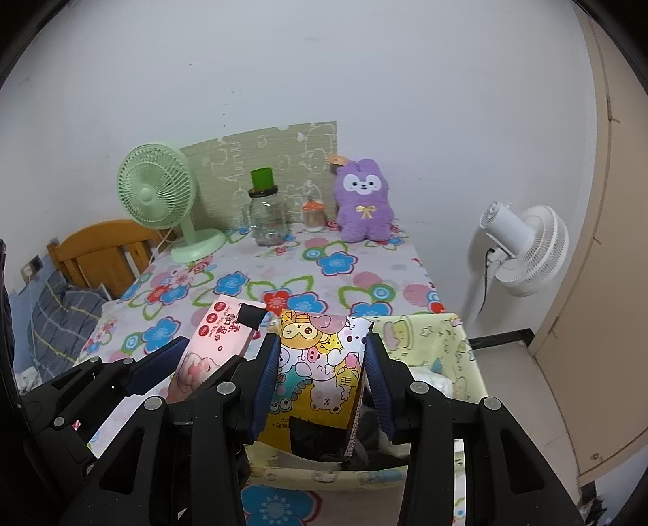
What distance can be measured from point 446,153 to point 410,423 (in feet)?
2.358

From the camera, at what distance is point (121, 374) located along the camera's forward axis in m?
0.097

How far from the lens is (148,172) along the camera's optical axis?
1.309 ft

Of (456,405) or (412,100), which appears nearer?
(456,405)

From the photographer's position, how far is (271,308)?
408mm

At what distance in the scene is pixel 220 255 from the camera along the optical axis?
0.588 m

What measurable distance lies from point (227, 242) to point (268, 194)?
0.668 ft

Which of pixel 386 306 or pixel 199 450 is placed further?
pixel 386 306

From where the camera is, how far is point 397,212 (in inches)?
26.97

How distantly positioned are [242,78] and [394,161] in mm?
469

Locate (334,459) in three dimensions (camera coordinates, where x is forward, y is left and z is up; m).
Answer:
(0.091, -0.006, -0.082)

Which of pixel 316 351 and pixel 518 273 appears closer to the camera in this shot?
pixel 316 351

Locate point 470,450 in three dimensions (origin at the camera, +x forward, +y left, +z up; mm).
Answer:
(57, -50, -58)

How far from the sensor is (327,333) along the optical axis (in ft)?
0.388

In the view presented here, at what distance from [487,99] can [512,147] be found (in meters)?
0.174

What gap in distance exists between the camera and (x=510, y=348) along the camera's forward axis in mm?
1040

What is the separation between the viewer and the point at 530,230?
49.5cm

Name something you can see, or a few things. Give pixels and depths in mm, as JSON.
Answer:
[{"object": "white floor fan", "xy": [523, 251], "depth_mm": 512}]
